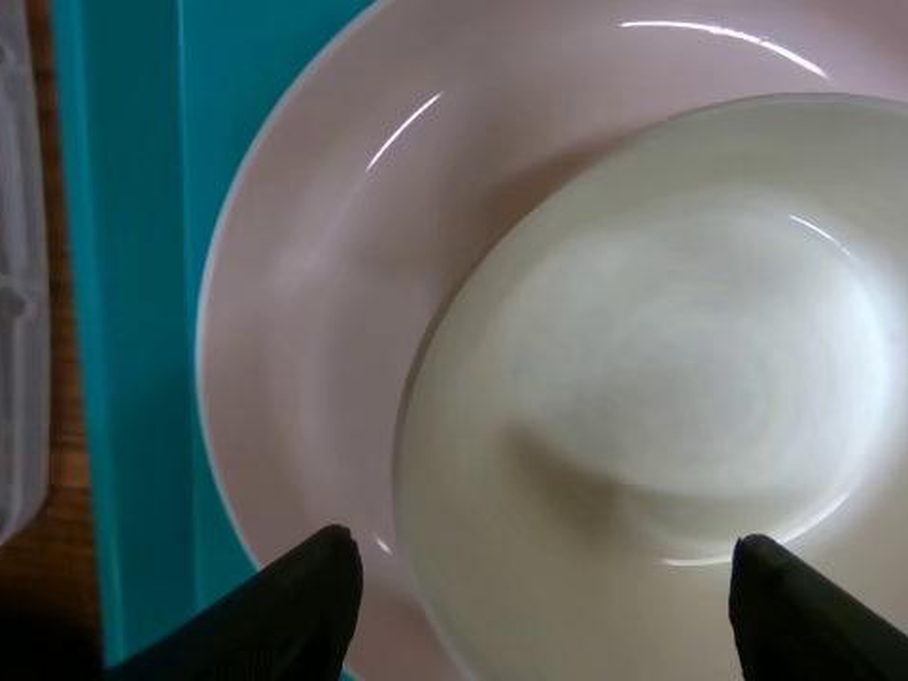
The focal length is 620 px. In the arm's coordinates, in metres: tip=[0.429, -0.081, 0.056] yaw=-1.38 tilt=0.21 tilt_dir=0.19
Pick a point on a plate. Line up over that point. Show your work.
Plate: pixel (464, 97)
Where the gripper would land: (543, 435)
Offset right in the picture ≈ -0.015 m
Offset up in the picture ≈ 0.073 m
Picture right, in the arm's axes = (cos(yaw), sin(yaw)) = (cos(-1.38), sin(-1.38)) = (0.190, -0.982)
Picture up, in the arm's axes = (-sin(yaw), cos(yaw)) = (0.982, 0.190)
Move = offset right × picture right + offset up × picture up = -0.015 × (0.190, -0.982) + 0.073 × (0.982, 0.190) = (0.069, 0.029) m
New position = tip + move = (0.429, -0.081) + (0.069, 0.029) = (0.498, -0.052) m
Length of the move = √(0.069² + 0.029²) = 0.075 m
Lined up before the move (within 0.02 m)? 0.075 ≥ 0.02, so no
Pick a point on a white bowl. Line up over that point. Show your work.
White bowl: pixel (793, 339)
Where the gripper would land: (543, 435)
Offset right in the picture ≈ 0.056 m
Offset up in the picture ≈ 0.023 m
Picture right, in the arm's axes = (cos(yaw), sin(yaw)) = (cos(-1.38), sin(-1.38)) = (0.190, -0.982)
Picture up, in the arm's axes = (-sin(yaw), cos(yaw)) = (0.982, 0.190)
Move = offset right × picture right + offset up × picture up = 0.056 × (0.190, -0.982) + 0.023 × (0.982, 0.190) = (0.033, -0.051) m
New position = tip + move = (0.429, -0.081) + (0.033, -0.051) = (0.462, -0.132) m
Length of the move = √(0.033² + (-0.051)²) = 0.061 m
Lined up before the move (within 0.02 m)? 0.061 ≥ 0.02, so no
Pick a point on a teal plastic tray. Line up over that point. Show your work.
Teal plastic tray: pixel (178, 67)
Where the gripper would land: (543, 435)
Offset right in the picture ≈ -0.078 m
Offset up in the picture ≈ 0.080 m
Picture right, in the arm's axes = (cos(yaw), sin(yaw)) = (cos(-1.38), sin(-1.38)) = (0.190, -0.982)
Picture up, in the arm's axes = (-sin(yaw), cos(yaw)) = (0.982, 0.190)
Move = offset right × picture right + offset up × picture up = -0.078 × (0.190, -0.982) + 0.080 × (0.982, 0.190) = (0.064, 0.092) m
New position = tip + move = (0.429, -0.081) + (0.064, 0.092) = (0.493, 0.011) m
Length of the move = √(0.064² + 0.092²) = 0.112 m
Lined up before the move (within 0.02 m)? 0.112 ≥ 0.02, so no
